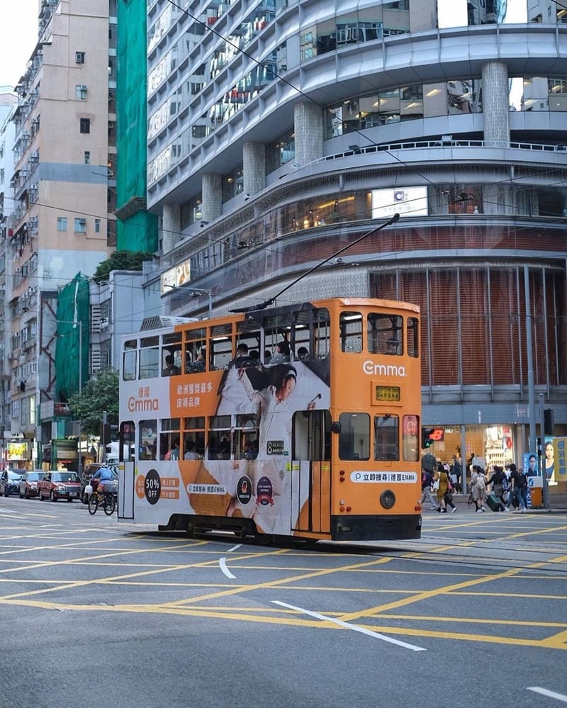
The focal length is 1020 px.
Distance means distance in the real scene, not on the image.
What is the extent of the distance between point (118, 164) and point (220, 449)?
203ft

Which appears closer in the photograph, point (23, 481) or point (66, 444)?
point (23, 481)

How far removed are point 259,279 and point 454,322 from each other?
415 inches

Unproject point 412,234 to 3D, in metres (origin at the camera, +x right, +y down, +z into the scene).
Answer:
(5.25, -4.86, 41.38)

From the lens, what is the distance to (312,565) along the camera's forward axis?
15.3 metres

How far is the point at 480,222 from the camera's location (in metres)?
41.0

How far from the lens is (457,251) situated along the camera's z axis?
41.0 meters

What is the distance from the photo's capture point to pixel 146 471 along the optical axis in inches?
850

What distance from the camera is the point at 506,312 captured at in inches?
1617

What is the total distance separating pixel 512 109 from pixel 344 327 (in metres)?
29.6

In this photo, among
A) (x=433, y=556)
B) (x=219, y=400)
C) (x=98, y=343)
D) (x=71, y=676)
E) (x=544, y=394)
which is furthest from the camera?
(x=98, y=343)

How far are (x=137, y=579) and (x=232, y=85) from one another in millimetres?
45011

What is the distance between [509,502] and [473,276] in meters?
11.3

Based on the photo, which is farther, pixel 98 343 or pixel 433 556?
pixel 98 343

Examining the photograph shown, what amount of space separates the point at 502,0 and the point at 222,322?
29.6 meters

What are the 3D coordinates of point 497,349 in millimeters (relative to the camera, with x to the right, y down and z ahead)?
(8613, -199, 40938)

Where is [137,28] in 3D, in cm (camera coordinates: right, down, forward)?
(-1054, -2354, 7375)

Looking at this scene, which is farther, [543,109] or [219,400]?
[543,109]

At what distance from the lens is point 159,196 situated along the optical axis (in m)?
65.3

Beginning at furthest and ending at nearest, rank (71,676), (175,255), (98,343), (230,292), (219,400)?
(98,343) → (175,255) → (230,292) → (219,400) → (71,676)

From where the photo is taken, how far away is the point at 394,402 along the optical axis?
57.3ft

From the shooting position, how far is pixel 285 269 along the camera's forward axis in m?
45.0

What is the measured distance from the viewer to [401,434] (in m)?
17.6
